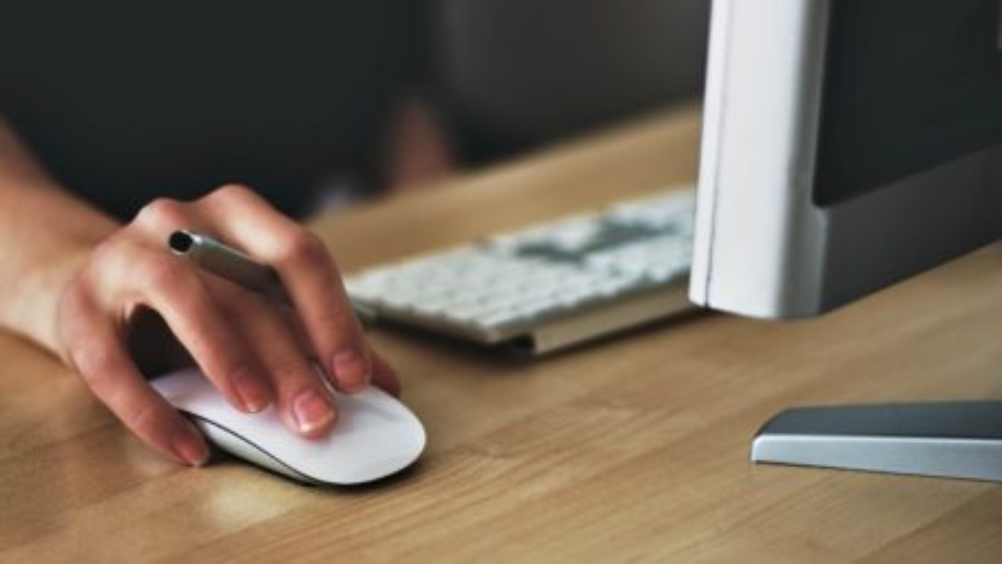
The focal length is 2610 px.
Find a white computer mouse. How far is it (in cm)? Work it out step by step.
Position in the image: (295, 456)
Opposite edges: (151, 383), (423, 450)
Size in the image = √((423 - 151)² + (450 - 383)²) = 280 px
Real size ≈ 11.2 cm
Distance = focal length × real size / size in the image = 2610 × 11.2 / 280 = 104.4 cm
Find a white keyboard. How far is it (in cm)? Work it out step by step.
Position in the image: (547, 277)
Opposite edges: (352, 299), (689, 255)
Size in the image = √((689 - 352)² + (299 - 255)²) = 340 px
Real size ≈ 16.1 cm
Distance = focal length × real size / size in the image = 2610 × 16.1 / 340 = 123.6 cm
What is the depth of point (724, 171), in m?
0.953
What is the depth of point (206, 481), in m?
1.049
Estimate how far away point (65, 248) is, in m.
1.206
